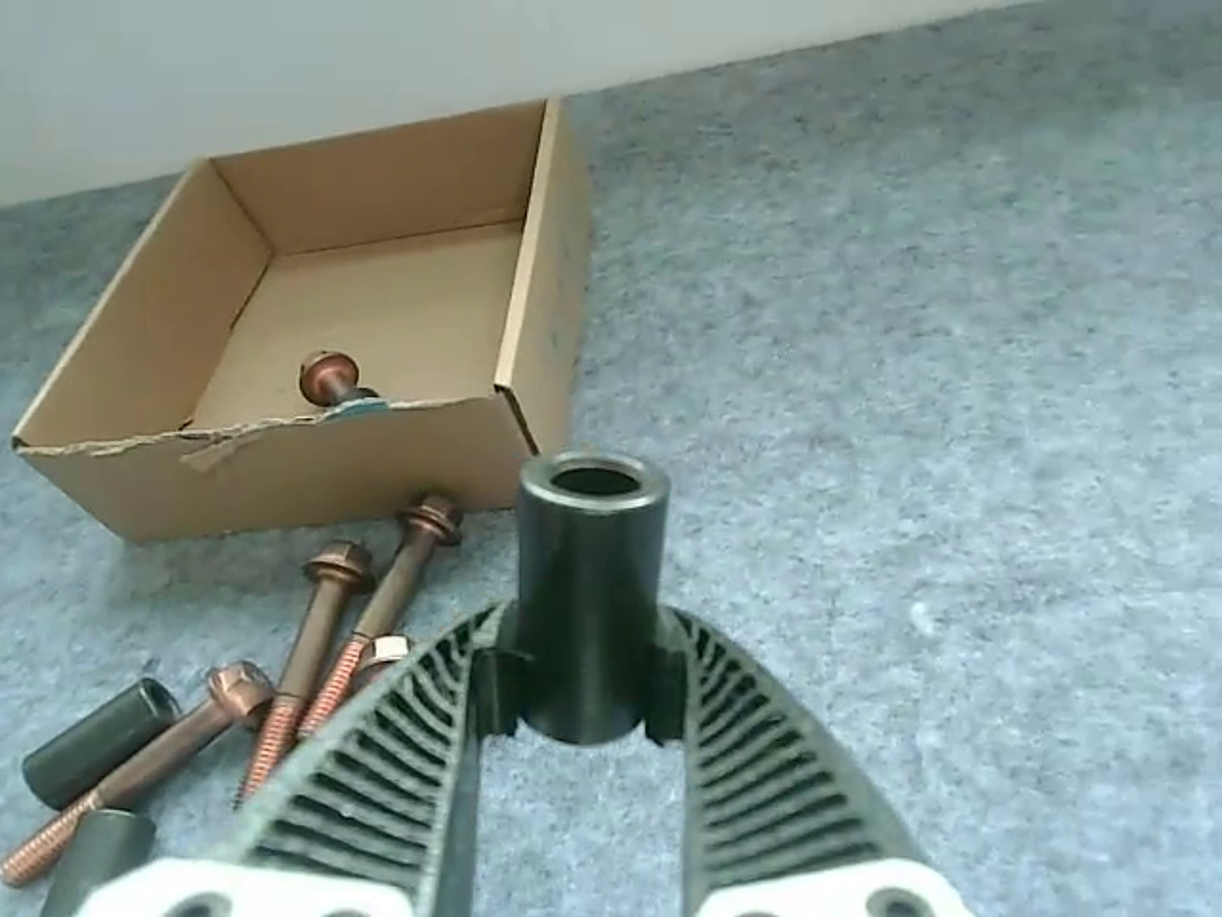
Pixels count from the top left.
the cardboard box span across: 16.3 cm
deeper object, the cardboard box vs the copper-coloured flanged bolt at (239,688): The cardboard box
Euclidean the cardboard box at (422,249)–the copper-coloured flanged bolt at (239,688): 20.1 cm
